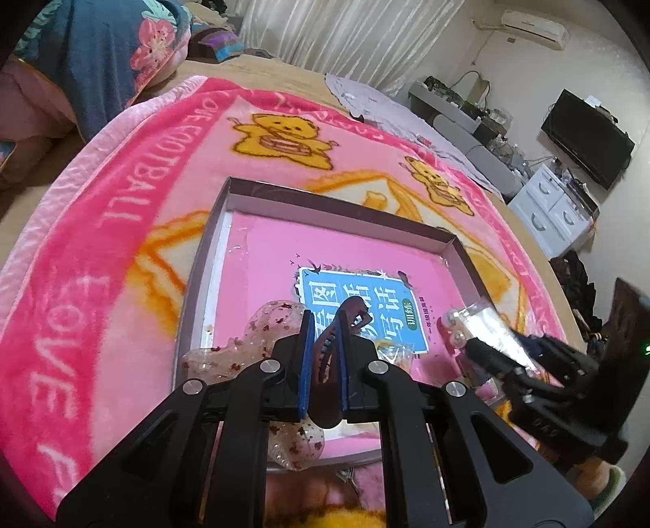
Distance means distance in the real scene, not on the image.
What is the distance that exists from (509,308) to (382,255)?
0.863ft

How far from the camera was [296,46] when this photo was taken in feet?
5.713

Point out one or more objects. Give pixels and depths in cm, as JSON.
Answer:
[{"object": "tray", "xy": [345, 206], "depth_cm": 26.2}, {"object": "pink bear blanket", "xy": [121, 227], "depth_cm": 17.5}, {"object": "maroon hair clip", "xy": [326, 348], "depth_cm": 10.7}]

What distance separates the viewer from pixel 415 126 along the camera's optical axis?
3.267 ft

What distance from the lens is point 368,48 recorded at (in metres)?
1.849

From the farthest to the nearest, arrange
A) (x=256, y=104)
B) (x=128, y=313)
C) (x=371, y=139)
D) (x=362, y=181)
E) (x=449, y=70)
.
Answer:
(x=449, y=70)
(x=371, y=139)
(x=256, y=104)
(x=362, y=181)
(x=128, y=313)

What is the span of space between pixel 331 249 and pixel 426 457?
0.222 metres

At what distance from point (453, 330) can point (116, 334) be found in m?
0.292

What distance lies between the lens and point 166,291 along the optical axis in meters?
0.161

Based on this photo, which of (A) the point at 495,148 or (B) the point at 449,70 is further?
(B) the point at 449,70

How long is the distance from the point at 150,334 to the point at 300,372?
12.8cm

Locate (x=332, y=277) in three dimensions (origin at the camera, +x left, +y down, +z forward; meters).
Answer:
(-0.008, 0.017, 0.228)

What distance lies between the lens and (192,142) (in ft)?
0.955

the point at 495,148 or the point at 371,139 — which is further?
the point at 495,148

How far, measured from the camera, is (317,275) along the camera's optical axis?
8.81 inches

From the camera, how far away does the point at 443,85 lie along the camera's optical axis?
2.146 metres

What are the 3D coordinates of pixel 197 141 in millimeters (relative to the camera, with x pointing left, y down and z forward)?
(180, -167, 297)

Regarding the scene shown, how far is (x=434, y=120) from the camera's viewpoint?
2012mm
